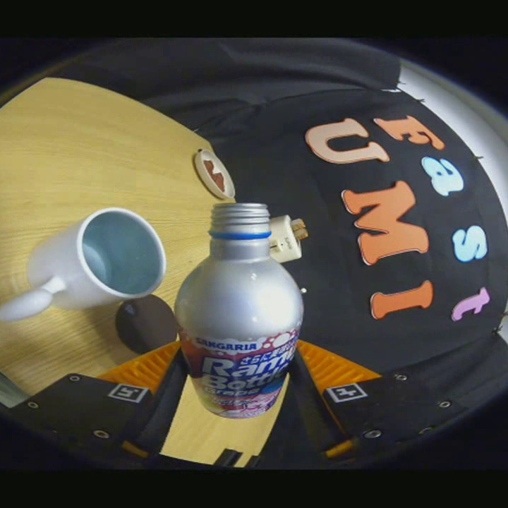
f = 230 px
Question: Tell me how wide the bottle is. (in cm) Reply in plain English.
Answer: 6.1 cm wide.

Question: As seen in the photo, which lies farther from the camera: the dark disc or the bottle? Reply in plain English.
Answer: The more distant is the dark disc.

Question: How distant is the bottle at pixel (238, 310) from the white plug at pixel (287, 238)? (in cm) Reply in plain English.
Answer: approx 55.2 cm

